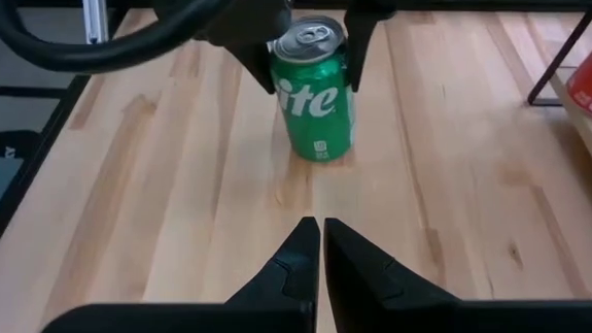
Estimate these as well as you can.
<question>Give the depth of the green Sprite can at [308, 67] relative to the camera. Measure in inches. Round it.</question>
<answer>Around 9 in</answer>
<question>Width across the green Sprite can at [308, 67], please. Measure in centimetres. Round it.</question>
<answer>Around 5 cm</answer>
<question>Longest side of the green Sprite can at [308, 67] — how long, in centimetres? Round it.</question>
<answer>Around 12 cm</answer>
